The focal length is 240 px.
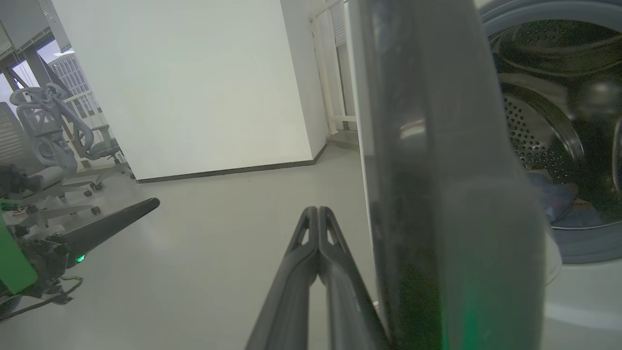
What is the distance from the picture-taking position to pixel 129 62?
1.464 metres

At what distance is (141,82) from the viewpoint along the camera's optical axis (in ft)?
4.952

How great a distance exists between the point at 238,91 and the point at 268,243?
42.49 inches

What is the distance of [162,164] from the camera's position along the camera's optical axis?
1.773 meters

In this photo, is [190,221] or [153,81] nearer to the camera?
[190,221]

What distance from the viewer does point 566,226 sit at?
1.043 ft

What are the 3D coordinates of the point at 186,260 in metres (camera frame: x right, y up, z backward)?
(-0.482, -0.339, -0.931)

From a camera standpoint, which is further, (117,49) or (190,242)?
(117,49)

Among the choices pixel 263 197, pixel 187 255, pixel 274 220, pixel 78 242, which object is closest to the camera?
pixel 78 242

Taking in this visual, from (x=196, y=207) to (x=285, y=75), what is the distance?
98.3cm

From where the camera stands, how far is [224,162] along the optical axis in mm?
1723

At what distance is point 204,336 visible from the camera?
1.971 ft

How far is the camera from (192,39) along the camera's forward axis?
1.452 metres

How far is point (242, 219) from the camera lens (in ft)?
3.830

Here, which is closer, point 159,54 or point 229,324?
point 229,324

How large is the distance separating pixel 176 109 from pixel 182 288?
1236 millimetres

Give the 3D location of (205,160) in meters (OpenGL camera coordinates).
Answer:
(-0.757, 0.105, -1.740)

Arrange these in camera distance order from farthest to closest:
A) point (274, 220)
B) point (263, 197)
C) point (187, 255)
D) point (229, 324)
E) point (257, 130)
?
point (257, 130)
point (263, 197)
point (274, 220)
point (187, 255)
point (229, 324)

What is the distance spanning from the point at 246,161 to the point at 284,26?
0.903 meters

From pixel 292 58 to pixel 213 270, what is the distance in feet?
4.121

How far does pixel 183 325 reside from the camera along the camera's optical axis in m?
0.644

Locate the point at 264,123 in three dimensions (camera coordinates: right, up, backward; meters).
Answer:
(-0.301, 0.353, -1.620)

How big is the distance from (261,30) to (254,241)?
1.251 m
